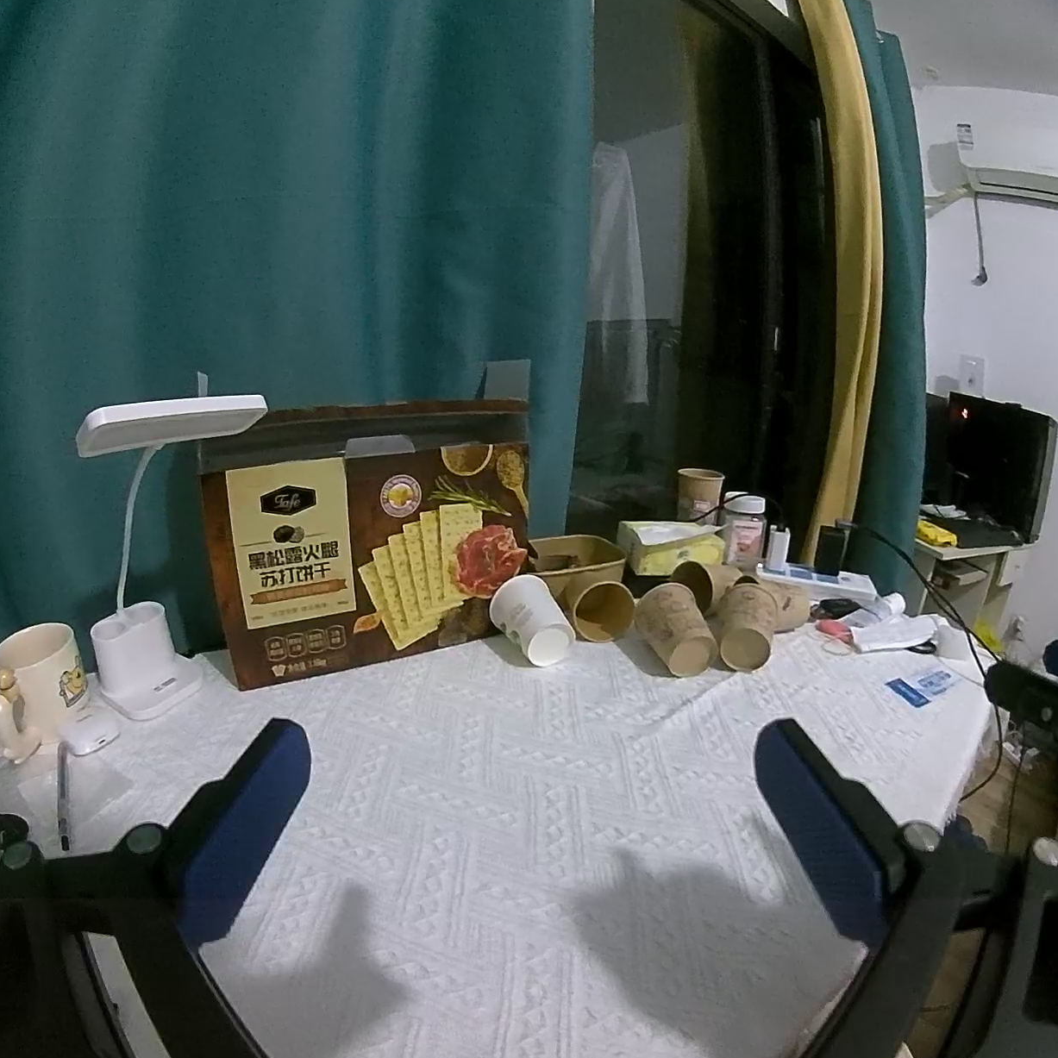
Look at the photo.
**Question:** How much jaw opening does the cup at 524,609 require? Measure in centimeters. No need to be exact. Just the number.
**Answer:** 6

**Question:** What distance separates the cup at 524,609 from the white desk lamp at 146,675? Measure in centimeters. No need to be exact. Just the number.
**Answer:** 41

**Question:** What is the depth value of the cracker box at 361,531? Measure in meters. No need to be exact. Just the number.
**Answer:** 0.49

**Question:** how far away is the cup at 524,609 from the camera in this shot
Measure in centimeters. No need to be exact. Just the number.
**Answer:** 55

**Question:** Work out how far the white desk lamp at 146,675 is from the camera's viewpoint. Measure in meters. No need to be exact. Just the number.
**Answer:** 0.42

